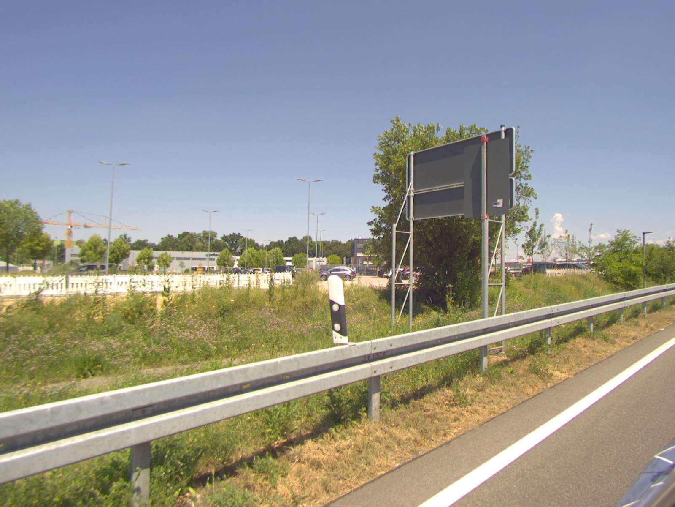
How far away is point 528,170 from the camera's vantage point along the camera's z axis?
16786mm

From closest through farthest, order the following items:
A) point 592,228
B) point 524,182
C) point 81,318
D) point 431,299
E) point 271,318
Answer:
point 81,318 → point 271,318 → point 524,182 → point 431,299 → point 592,228

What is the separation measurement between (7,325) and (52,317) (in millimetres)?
916

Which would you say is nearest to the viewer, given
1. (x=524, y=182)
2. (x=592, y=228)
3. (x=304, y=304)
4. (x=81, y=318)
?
(x=81, y=318)

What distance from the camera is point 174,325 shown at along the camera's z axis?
11438mm

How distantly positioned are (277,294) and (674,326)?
10.7 meters

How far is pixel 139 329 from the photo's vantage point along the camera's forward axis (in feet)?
36.2

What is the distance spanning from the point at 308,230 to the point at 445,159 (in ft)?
116

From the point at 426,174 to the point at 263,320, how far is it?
705 cm

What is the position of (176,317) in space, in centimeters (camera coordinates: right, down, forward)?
(-448, 170, 1163)

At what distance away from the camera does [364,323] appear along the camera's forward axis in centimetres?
1451

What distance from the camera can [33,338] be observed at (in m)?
9.19

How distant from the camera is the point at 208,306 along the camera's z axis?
12.5 metres

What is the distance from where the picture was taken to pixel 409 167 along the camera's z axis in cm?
843

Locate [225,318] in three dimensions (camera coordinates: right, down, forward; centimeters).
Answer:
(-334, 185, 1243)

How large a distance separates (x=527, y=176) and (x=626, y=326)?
31.9 feet

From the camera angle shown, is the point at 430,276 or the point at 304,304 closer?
the point at 304,304

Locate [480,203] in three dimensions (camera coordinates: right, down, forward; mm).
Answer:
(1813, -610, 5314)

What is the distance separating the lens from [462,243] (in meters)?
17.9

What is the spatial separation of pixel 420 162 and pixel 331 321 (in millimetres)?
6918

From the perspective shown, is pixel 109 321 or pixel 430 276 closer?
pixel 109 321

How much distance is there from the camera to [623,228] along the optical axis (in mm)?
33561

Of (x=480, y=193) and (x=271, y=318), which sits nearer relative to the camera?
(x=480, y=193)
